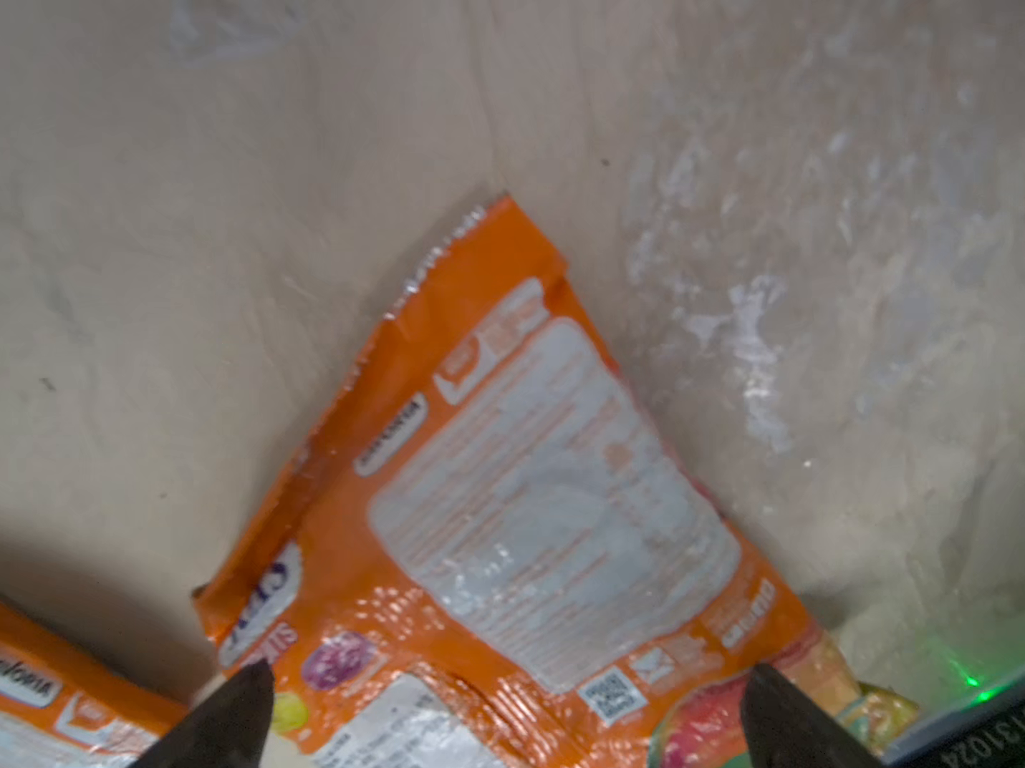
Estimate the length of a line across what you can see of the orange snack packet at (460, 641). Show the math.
Real span ≈ 11.2 cm
Opposite edges: (312, 755), (683, 472)
Span in pixels = sqrt((683 - 312)^2 + (755 - 472)^2) = 467 px
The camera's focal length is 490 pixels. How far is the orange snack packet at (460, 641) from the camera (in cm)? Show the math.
Depth = focal length * real span / span in pixels = 490 * 11.2 / 467 = 11.8 cm
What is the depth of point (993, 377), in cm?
11.6
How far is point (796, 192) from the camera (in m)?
0.11
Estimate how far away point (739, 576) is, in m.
0.11
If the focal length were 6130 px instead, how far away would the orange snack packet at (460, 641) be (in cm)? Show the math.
Depth = focal length * real span / span in pixels = 6130 * 11.2 / 467 = 147.0 cm
